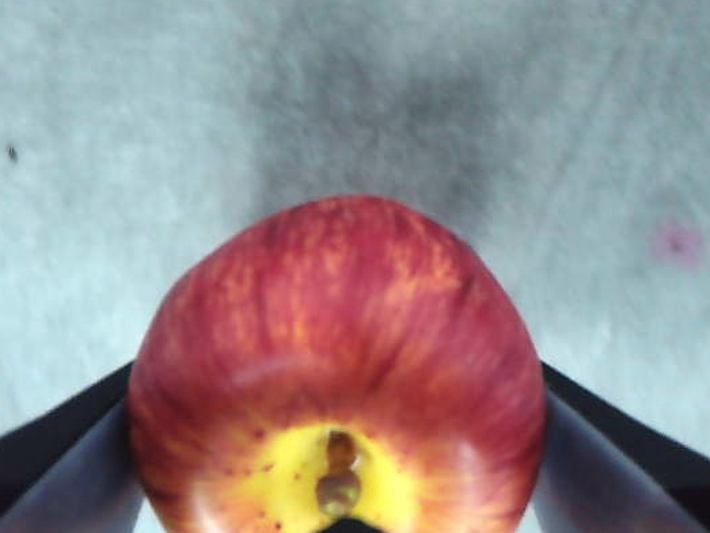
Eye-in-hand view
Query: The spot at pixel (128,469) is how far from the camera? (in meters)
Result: Approx. 0.105 m.
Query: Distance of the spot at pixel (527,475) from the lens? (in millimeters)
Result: Approx. 95 mm.
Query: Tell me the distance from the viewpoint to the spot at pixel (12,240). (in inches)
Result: Approx. 6.4 in.
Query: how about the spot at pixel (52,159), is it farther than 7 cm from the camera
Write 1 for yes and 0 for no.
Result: 1
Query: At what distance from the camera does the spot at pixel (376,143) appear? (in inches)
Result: Approx. 5.6 in.
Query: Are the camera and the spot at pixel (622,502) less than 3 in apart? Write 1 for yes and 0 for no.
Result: 0
